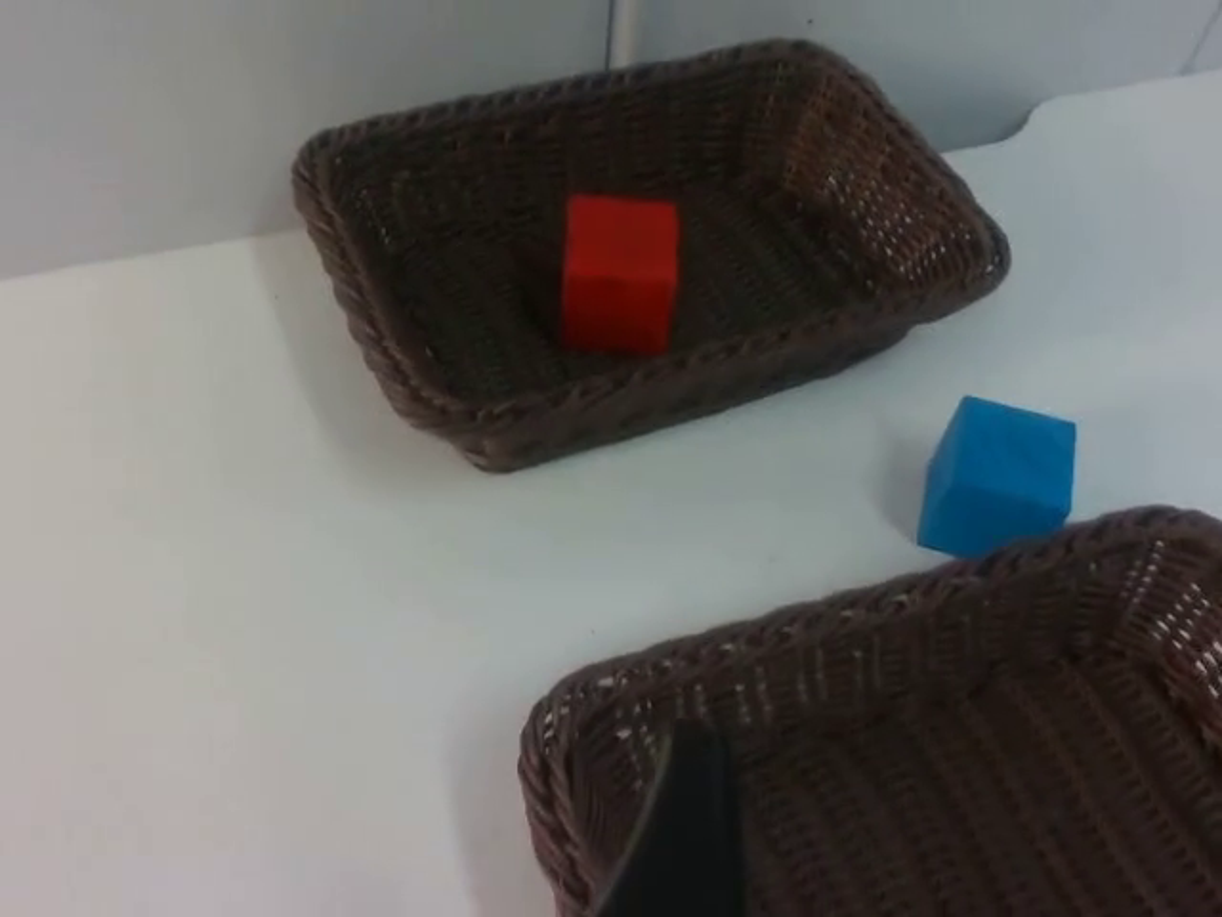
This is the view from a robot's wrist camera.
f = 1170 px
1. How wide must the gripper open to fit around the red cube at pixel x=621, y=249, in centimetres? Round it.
Around 5cm, I'd say.
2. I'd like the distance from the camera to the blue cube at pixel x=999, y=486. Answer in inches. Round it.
Somewhere near 19in.
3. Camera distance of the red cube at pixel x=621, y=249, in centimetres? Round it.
Around 51cm.
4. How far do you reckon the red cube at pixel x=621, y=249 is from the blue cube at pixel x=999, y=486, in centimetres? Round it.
approx 19cm
